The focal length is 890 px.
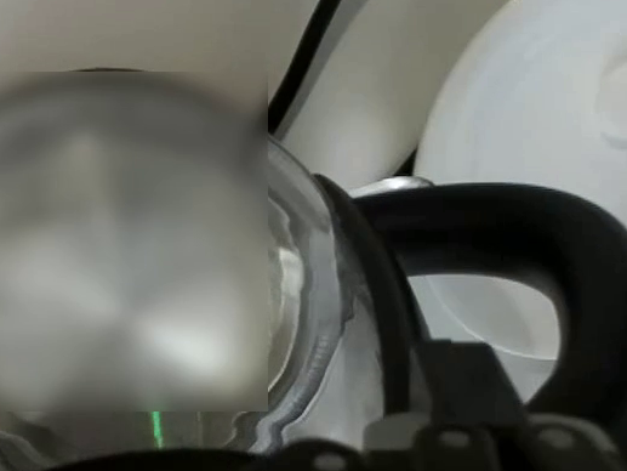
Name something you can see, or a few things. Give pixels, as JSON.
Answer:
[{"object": "black handle", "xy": [619, 306]}]

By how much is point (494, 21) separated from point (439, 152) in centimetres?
4.9

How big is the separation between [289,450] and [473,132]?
0.229 m

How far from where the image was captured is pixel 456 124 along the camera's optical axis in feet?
1.070

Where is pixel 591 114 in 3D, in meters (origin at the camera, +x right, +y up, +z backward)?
(0.105, 0.045, -0.343)

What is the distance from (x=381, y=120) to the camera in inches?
13.03

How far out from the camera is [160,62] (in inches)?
12.03

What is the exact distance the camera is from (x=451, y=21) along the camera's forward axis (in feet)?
1.056

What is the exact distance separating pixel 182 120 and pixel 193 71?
31 mm

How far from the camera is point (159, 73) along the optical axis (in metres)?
0.307

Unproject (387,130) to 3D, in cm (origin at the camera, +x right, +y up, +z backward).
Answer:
(2.7, 3.8, -33.3)

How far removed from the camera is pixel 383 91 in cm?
32.7

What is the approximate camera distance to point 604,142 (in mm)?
350

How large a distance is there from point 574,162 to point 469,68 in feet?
0.213

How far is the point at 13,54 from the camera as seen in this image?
29.5 cm
